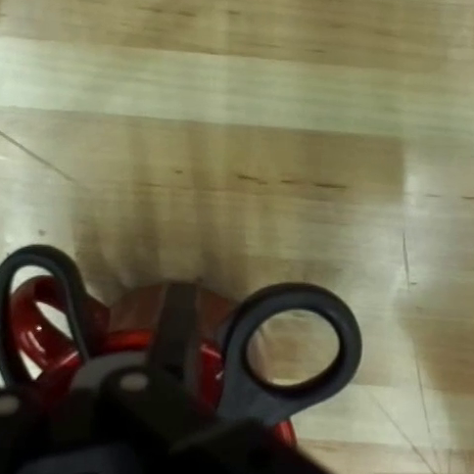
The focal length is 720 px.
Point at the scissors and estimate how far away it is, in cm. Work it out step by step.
Position in the image: (259, 401)
Edges: (221, 351), (360, 358)
Size in pixels = √((360 - 221)² + (358 - 351)²) = 139 px
True size ≈ 4.1 cm
Distance = focal length · true size / size in pixels = 720 · 4.1 / 139 = 21.2 cm
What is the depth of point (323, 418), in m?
0.308
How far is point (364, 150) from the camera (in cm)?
28.7
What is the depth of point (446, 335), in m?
0.302
